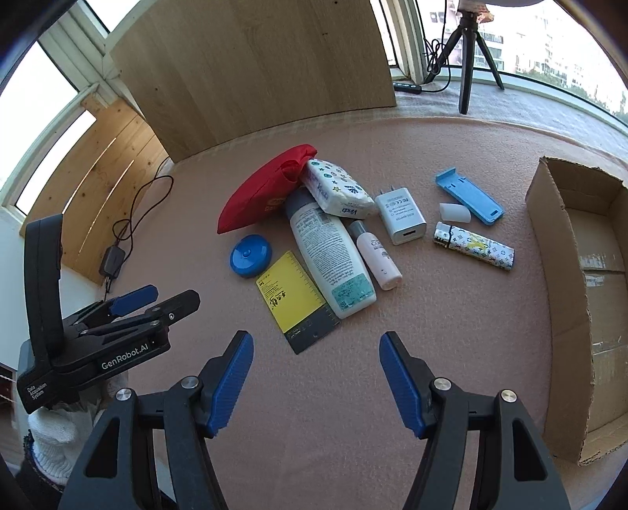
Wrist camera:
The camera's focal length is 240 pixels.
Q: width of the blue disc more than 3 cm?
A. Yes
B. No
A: A. Yes
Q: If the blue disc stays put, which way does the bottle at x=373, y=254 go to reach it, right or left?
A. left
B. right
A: A. left
